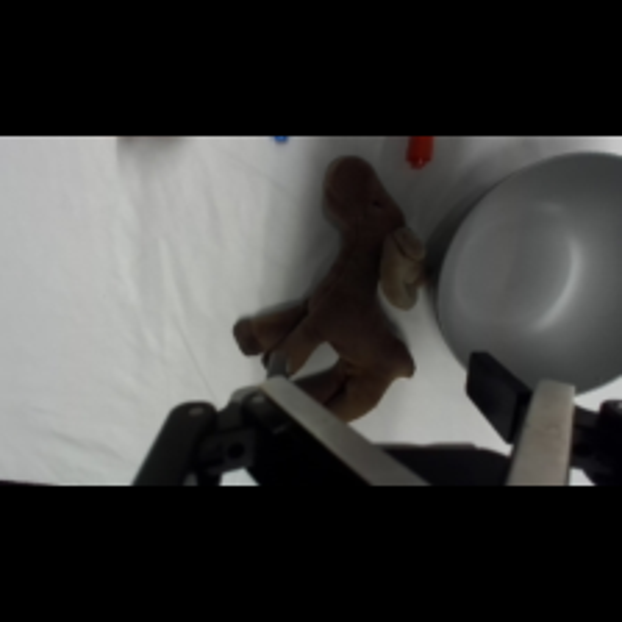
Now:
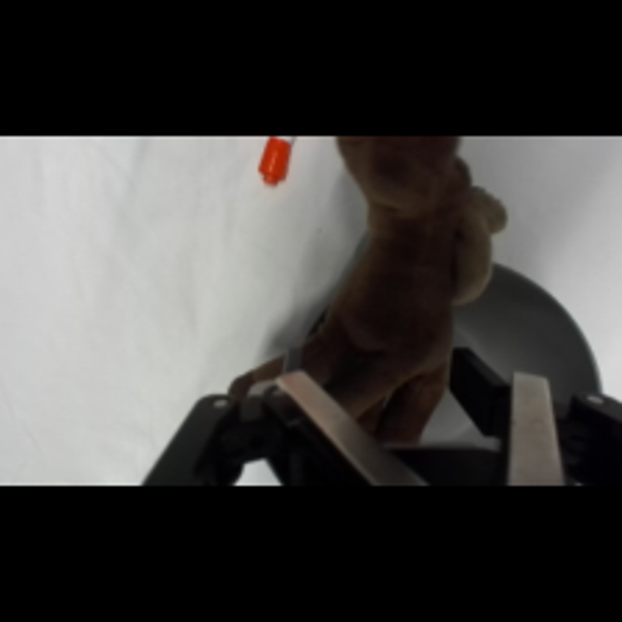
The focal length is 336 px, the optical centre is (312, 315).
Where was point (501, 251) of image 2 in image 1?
out of view
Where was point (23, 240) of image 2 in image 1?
[210, 270]
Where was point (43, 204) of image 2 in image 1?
[222, 236]
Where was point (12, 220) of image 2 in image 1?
[199, 256]
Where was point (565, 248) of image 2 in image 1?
out of view
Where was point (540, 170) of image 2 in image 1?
out of view
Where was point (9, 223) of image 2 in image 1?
[197, 259]
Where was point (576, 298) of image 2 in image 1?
out of view
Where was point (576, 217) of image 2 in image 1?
out of view
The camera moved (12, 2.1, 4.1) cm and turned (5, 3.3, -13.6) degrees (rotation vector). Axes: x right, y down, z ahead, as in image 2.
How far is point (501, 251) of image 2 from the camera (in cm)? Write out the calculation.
Same point in image 1: out of view, so can't triangulate
Depth ≈ 25.1 cm
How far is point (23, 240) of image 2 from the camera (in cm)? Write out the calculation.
Same point in image 1: (210, 270)
Lens distortion: small
Without the rotation = (210, 270) rotated by (-5, -3.3, 13.6) degrees = (200, 274)
Parallax in x = 200 − 23 = 177 px
Pixels from centre = 200 − 312 = -112 px
Depth = (focal length × move right − pixels from centre × move ahead) ÷ parallax = (336 × 12 − (-112) × 4.1) ÷ 177 = (4032 − (-459.2)) ÷ 177 = 4491.2 ÷ 177 = 25.4 cm
